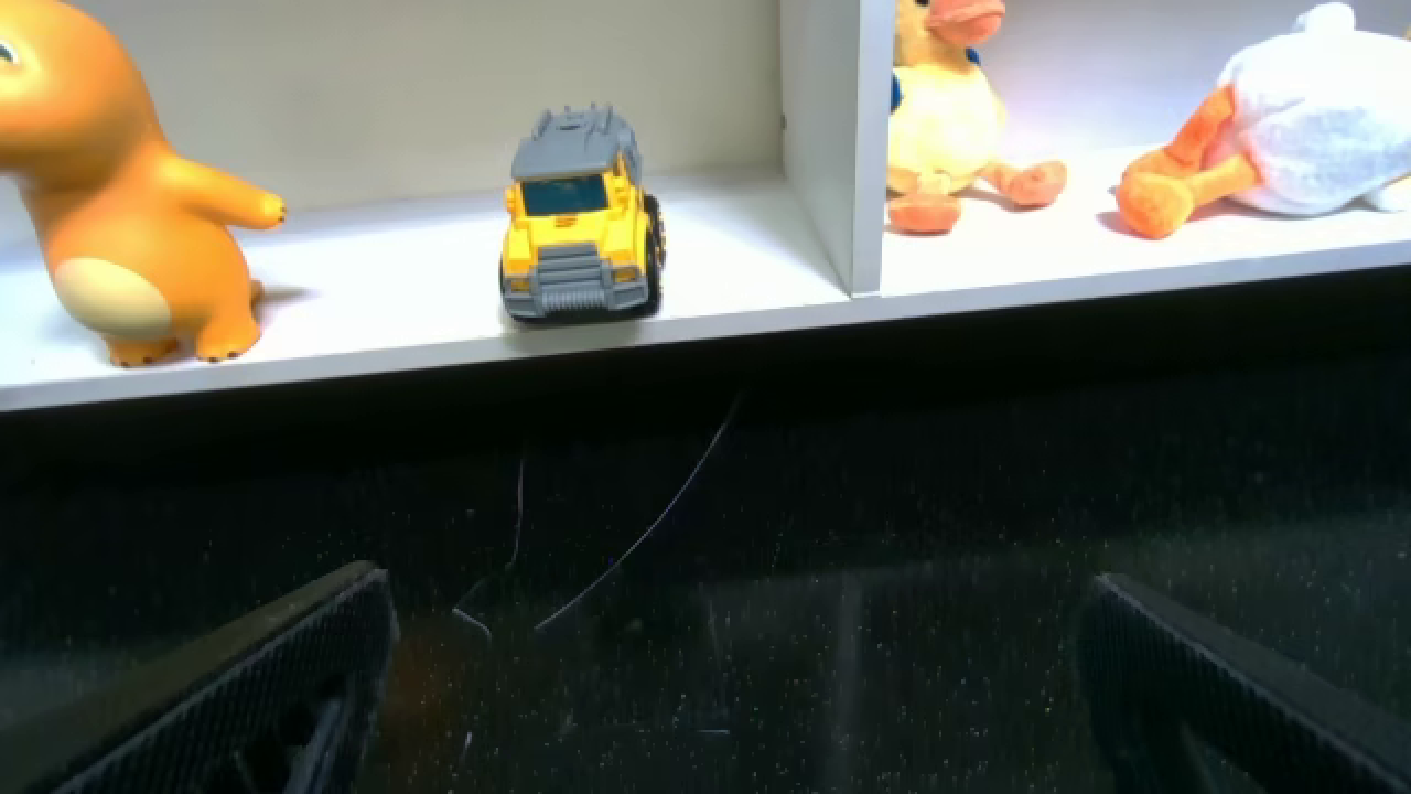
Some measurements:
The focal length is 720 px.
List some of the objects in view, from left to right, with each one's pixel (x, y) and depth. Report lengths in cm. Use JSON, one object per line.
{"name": "orange dinosaur toy", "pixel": [139, 250], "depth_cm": 27.1}
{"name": "yellow toy truck", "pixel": [585, 237], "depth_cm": 24.8}
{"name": "yellow duck plush toy", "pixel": [946, 124], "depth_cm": 33.3}
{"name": "white plush toy", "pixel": [1315, 117], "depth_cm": 28.5}

